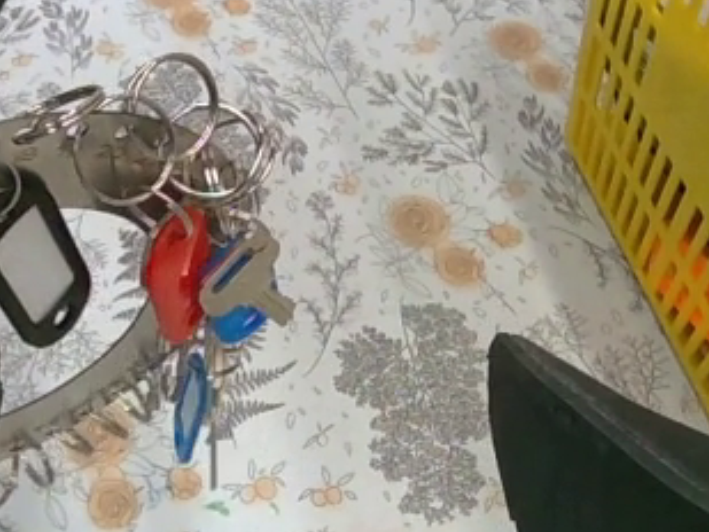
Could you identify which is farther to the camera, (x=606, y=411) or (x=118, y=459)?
(x=118, y=459)

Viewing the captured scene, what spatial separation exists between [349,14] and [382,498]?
370 mm

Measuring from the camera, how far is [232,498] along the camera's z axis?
0.484 m

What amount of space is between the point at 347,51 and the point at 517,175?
0.515 feet

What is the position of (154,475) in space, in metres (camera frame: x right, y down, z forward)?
(-0.109, 0.114, 0.486)

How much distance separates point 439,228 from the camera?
1.920 feet

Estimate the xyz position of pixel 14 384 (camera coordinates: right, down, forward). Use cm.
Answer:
(-19.8, 6.9, 50.8)

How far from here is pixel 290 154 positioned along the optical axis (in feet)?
1.997

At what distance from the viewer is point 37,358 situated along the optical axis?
0.517m

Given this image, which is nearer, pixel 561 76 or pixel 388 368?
pixel 388 368

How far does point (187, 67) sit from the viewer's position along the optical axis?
643mm

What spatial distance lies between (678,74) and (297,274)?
241 millimetres

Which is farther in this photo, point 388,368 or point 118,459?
point 388,368

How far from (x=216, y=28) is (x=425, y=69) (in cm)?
15.9

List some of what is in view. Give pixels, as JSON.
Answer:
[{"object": "black tag", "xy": [33, 269]}, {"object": "keys", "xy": [187, 299]}]

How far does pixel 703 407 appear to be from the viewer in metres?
0.529

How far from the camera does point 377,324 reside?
0.546m

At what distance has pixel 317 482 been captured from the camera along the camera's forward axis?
492mm
